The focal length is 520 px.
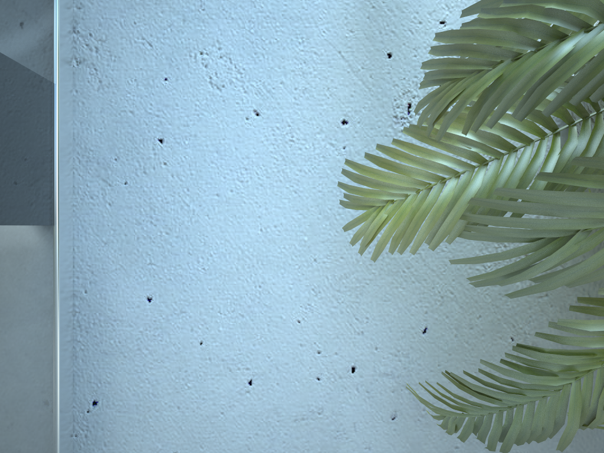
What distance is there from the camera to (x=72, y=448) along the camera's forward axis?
3.20 ft

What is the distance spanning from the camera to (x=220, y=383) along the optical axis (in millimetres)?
979

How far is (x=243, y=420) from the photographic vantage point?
98 centimetres

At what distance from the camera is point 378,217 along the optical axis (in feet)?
2.10

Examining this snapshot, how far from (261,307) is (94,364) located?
1.09 ft

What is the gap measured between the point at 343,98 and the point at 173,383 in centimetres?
62

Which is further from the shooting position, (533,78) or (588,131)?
(588,131)

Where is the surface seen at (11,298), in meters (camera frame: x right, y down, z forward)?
(-0.43, 0.11, 0.78)

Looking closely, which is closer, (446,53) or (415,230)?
(446,53)

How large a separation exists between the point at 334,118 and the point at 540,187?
51 cm

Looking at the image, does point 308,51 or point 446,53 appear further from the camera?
point 308,51

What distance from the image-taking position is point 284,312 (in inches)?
38.5

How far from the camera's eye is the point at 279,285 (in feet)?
3.21

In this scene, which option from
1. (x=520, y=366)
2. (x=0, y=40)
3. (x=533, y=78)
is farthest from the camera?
(x=0, y=40)

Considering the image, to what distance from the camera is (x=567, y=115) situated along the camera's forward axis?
0.53m

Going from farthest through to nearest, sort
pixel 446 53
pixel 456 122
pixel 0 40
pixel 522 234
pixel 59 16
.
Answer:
pixel 59 16 > pixel 0 40 > pixel 456 122 > pixel 522 234 > pixel 446 53

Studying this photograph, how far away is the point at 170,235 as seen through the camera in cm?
98

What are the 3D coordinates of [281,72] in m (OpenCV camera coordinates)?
(-0.04, -0.29, 0.98)

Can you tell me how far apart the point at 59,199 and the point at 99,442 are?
46 centimetres

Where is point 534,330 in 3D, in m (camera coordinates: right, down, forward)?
(0.43, 0.19, 0.98)

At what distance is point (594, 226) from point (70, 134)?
866mm

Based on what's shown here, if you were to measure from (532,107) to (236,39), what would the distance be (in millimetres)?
697

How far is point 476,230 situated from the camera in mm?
564
